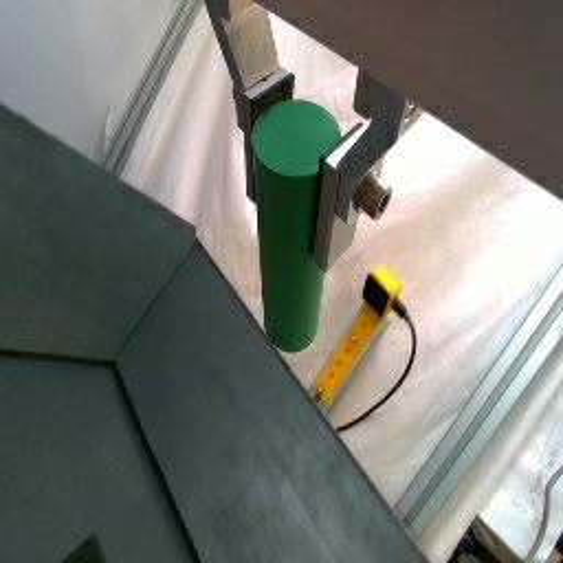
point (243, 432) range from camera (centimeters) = 45
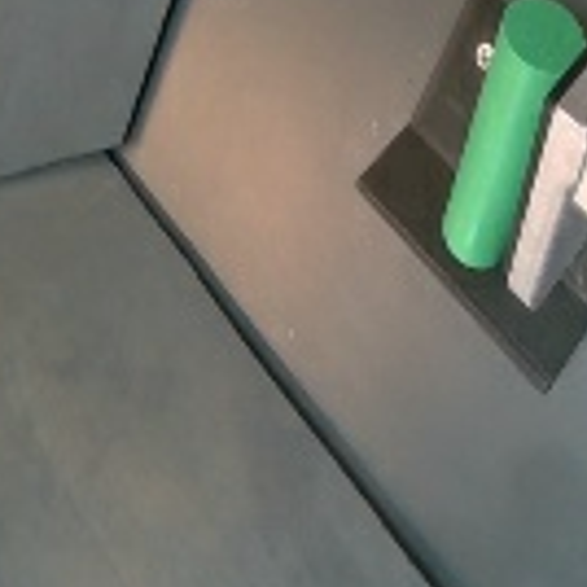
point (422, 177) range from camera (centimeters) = 34
